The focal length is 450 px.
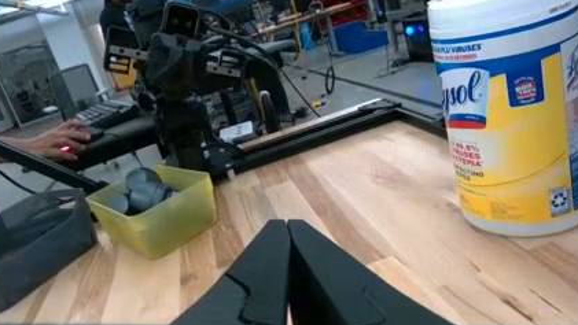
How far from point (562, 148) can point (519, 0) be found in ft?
0.41

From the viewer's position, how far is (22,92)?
491.1 centimetres

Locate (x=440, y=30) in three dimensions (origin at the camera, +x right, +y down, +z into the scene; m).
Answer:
(0.124, -0.109, 0.381)

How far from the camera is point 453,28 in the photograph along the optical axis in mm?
367

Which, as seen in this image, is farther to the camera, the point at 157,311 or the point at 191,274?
the point at 191,274

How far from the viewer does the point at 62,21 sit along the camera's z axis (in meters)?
4.89

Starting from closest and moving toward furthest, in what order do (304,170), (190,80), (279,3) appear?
(190,80) < (304,170) < (279,3)

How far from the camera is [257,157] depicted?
2.573ft

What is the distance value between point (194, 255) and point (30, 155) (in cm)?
37.0

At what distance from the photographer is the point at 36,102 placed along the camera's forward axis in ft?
16.38

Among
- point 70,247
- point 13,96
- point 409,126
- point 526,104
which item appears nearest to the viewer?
point 526,104

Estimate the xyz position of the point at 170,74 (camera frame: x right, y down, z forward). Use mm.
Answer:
(-148, -110, 545)

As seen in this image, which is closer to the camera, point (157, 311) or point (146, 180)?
point (157, 311)

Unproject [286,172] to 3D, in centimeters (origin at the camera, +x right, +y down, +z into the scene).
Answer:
(-0.6, 1.5, 72.1)

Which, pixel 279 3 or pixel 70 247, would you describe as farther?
pixel 279 3

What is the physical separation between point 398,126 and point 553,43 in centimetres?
43.2

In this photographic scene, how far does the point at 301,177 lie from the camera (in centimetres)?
68.0

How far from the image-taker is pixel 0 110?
4.86 meters

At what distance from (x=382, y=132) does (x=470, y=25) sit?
42.2cm

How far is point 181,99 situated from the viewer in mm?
705

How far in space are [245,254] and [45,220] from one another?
700mm

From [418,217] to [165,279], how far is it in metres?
0.29

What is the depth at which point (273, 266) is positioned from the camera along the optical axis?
0.08 meters
